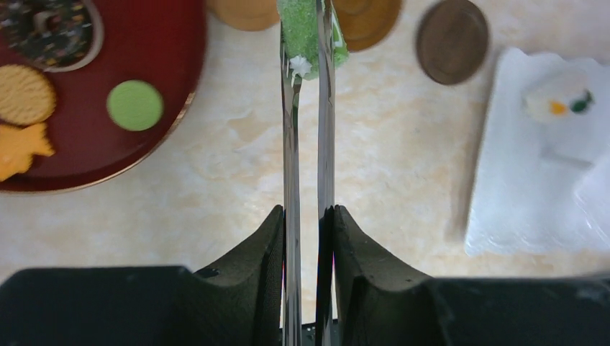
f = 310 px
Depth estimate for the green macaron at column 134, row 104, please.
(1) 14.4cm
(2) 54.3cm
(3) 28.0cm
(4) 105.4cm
(3) 28.0cm
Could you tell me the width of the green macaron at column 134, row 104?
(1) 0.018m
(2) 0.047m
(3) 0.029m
(2) 0.047m
